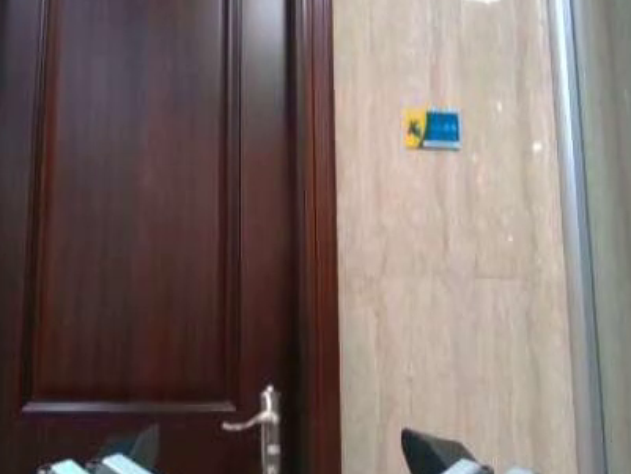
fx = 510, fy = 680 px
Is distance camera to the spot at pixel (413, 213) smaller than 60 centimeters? no
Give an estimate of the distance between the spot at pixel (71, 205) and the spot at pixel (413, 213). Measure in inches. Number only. 27.5
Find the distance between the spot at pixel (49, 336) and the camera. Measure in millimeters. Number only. 970
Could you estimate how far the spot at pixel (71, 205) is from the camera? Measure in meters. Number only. 1.017
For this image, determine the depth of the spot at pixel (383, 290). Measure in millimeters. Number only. 1027
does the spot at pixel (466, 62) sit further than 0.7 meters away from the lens yes
